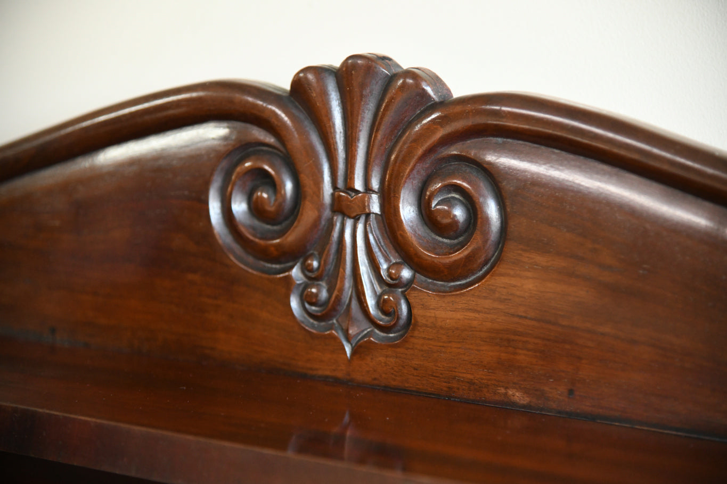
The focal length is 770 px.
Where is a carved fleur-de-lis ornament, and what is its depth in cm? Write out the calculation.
Pixel: (358, 198)
Endpoints: (246, 93), (460, 290)
Size in pixels = √((460 - 246)² + (290 - 93)²) = 291 px
True size ≈ 20.0 cm
Distance = focal length · true size / size in pixels = 770 · 20.0 / 291 = 52.9 cm
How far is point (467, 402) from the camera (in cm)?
50.5
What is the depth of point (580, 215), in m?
0.476
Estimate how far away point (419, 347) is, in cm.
51.3
